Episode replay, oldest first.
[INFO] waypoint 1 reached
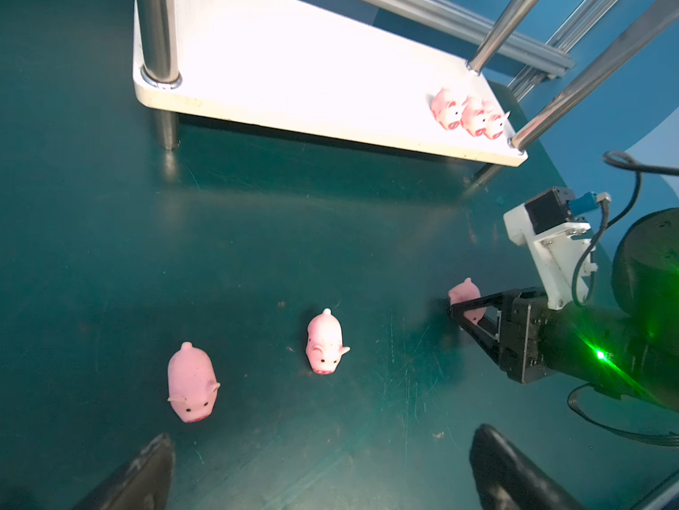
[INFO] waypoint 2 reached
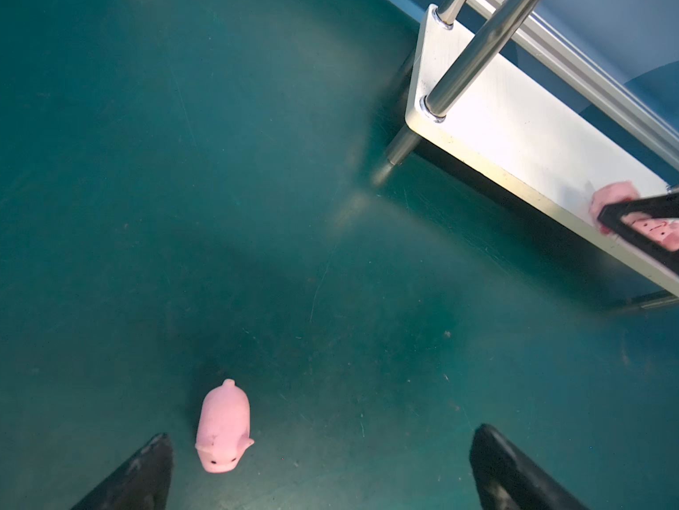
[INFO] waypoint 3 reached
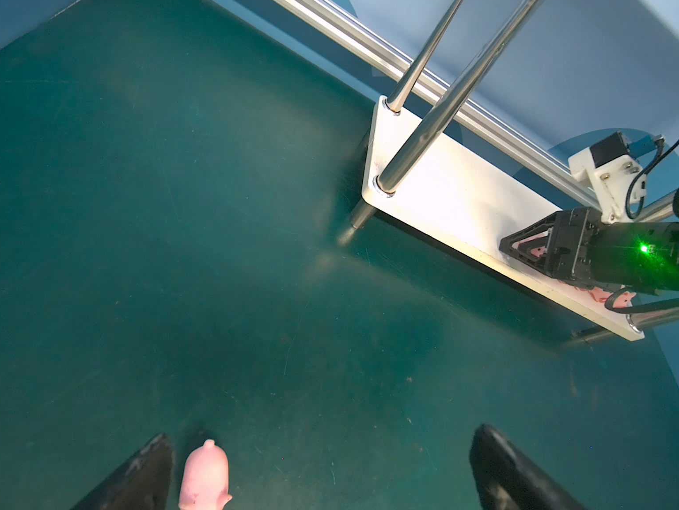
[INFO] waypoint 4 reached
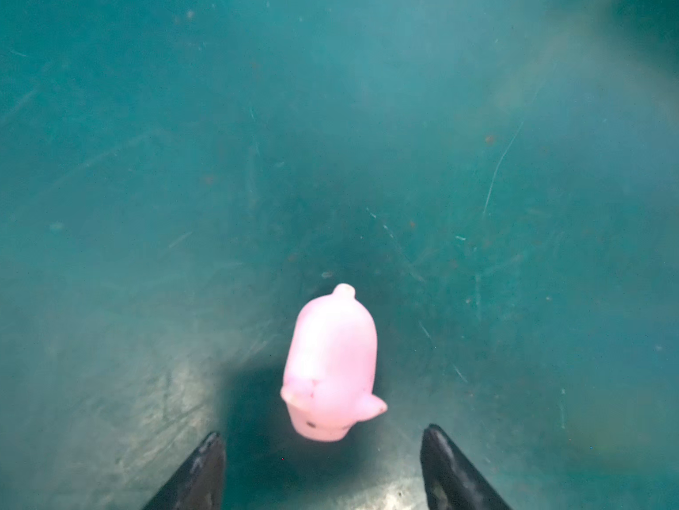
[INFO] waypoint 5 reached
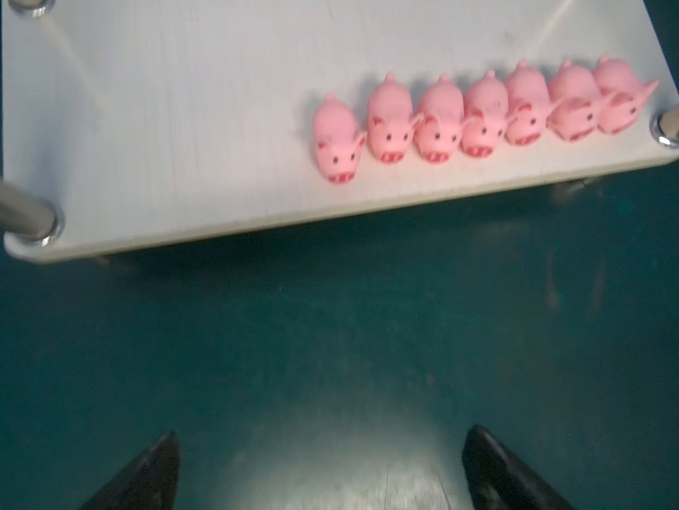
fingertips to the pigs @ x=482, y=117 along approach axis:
6 in
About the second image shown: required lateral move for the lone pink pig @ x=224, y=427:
Left
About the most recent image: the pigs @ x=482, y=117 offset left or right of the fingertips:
4 in to the right
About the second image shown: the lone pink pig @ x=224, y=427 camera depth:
7 in
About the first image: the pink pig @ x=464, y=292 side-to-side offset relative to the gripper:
7 in to the right
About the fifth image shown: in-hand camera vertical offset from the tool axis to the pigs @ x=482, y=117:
3 in up
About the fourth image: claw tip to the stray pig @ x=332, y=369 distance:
1 in
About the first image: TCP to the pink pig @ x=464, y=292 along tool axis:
9 in
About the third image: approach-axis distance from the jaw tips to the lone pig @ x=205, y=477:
2 in
